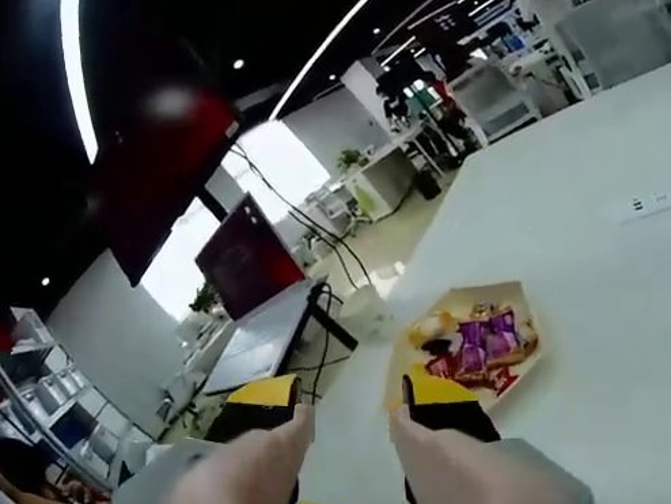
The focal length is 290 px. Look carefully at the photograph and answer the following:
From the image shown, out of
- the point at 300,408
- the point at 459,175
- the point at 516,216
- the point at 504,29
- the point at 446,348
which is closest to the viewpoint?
the point at 300,408

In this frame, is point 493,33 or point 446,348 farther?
point 493,33

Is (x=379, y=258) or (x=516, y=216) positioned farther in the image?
(x=379, y=258)

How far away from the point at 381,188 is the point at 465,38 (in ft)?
7.522

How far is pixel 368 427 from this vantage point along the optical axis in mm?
331

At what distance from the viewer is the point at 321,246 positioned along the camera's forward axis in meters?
4.776

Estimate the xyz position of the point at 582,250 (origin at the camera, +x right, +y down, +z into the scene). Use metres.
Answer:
(0.322, 0.001, 0.275)

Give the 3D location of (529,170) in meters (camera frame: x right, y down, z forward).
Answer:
(0.442, -0.185, 0.531)

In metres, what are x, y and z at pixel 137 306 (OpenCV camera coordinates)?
(-2.870, 0.803, 3.398)

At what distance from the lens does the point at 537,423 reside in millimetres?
178

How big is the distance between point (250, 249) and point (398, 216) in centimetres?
316.1

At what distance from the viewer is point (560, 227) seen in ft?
1.112

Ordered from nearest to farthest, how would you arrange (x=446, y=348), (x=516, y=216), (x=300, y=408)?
(x=300, y=408)
(x=446, y=348)
(x=516, y=216)

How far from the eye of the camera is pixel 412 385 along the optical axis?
0.092 m

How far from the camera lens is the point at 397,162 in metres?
4.063

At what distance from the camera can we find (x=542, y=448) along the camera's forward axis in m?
0.153

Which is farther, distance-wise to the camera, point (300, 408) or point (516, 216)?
point (516, 216)

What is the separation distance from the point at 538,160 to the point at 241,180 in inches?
189.31

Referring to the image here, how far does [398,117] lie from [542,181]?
4.044 meters

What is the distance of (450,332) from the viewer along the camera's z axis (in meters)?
0.338

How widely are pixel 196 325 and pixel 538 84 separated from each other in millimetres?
3494

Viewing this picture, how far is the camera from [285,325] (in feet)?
1.819

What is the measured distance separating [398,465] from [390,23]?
6285 mm
